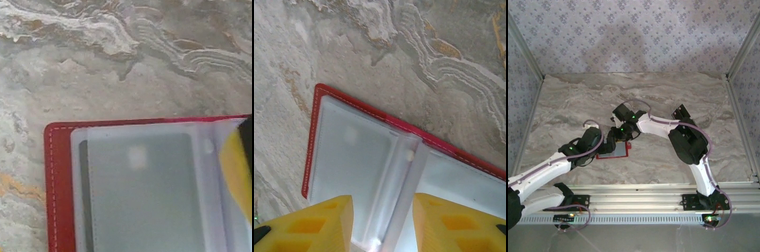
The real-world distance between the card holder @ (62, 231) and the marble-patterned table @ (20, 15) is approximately 11 cm.
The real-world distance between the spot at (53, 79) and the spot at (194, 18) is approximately 8 cm.
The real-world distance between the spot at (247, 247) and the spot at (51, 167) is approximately 10 cm.
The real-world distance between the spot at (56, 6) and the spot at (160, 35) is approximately 6 cm.
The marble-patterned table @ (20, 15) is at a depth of 20 cm.
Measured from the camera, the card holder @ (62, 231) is 18 cm away.
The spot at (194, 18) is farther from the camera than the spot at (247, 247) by 3 cm.
